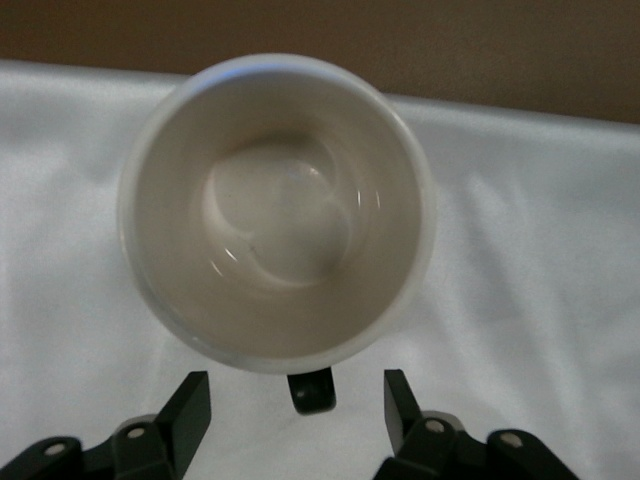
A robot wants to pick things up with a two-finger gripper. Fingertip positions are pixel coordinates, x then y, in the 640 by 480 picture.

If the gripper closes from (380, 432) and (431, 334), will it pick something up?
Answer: No

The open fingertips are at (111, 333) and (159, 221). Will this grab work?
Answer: No

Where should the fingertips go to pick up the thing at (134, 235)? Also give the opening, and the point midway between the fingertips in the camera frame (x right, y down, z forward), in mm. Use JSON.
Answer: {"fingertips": [[190, 364], [237, 254]], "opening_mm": 46, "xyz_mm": [-41, 26, 146]}

